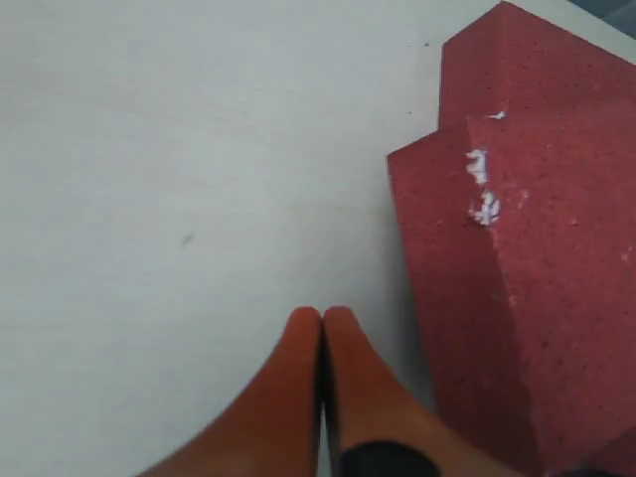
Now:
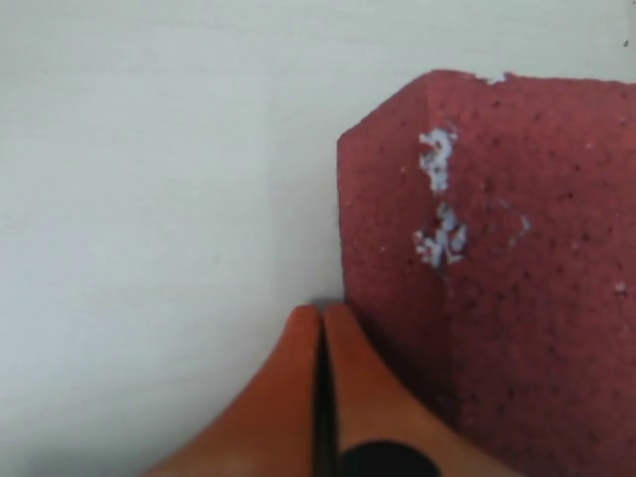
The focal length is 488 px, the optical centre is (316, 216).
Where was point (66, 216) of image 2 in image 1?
[20, 224]
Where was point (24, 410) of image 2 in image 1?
out of view
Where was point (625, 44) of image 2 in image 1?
hidden
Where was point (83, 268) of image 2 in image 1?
[24, 256]
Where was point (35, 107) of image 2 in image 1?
[18, 161]
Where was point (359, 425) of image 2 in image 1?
on the gripper
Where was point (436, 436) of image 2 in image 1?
on the gripper
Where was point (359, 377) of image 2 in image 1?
on the gripper
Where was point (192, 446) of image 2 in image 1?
on the gripper
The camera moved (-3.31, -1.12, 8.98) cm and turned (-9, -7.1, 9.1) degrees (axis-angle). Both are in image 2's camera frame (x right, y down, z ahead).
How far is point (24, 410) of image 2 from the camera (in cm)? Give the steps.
In image 1: out of view, so can't triangulate
Depth by eye ≈ 10.1 cm
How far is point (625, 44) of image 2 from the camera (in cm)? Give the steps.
In image 1: hidden, so can't triangulate
Depth by eye ≈ 16.2 cm
